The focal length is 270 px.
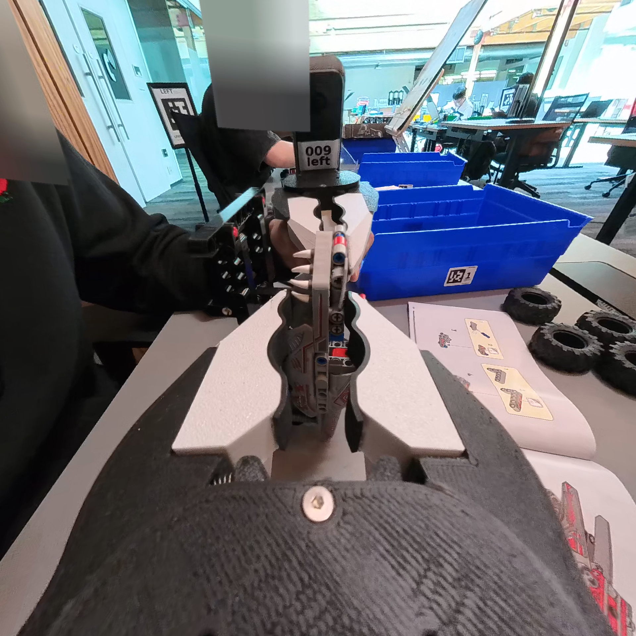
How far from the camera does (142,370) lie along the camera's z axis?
292mm

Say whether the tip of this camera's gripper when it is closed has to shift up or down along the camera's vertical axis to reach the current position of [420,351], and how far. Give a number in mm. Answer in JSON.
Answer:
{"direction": "down", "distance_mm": 26}

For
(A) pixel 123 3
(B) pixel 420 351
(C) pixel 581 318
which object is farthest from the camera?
(A) pixel 123 3

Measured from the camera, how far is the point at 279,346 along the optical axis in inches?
4.03

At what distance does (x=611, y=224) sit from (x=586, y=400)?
2.42 m

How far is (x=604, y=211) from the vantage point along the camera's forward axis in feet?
9.28

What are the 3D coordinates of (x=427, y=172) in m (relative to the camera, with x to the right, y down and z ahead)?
(0.300, -0.400, 0.733)

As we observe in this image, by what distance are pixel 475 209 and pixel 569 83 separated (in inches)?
245.16

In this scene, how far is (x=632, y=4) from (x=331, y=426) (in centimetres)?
712.3

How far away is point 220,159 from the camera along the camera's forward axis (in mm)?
1020

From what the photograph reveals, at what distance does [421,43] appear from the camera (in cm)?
456.3

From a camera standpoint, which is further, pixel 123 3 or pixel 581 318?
pixel 123 3

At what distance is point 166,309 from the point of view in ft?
1.25

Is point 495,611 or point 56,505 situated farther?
point 56,505

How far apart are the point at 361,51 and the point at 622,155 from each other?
513.0 centimetres

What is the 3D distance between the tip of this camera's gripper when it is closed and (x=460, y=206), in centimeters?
48.7

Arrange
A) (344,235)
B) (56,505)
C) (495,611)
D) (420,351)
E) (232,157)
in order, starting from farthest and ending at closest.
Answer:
(232,157)
(56,505)
(344,235)
(420,351)
(495,611)

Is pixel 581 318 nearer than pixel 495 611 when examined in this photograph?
No

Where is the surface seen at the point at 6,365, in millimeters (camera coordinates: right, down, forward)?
(-237, 36, 203)

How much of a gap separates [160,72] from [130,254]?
5.88m

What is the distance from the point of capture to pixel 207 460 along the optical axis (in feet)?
0.20

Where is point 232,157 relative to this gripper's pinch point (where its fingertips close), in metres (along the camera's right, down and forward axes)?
(-0.316, -0.580, 0.835)

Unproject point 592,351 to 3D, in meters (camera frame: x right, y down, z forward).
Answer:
(0.267, 0.033, 0.259)

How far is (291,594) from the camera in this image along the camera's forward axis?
40mm

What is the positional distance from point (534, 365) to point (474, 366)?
63 mm

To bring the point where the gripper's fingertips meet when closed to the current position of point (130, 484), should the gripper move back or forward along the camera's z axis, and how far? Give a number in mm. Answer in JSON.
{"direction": "back", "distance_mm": 97}

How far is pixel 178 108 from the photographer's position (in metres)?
1.58
